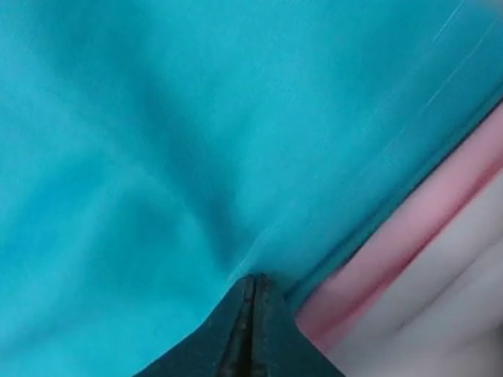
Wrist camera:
**Question:** Is the fingertip distance to the teal cloth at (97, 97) shorter than 4.2 cm?
**Answer:** no

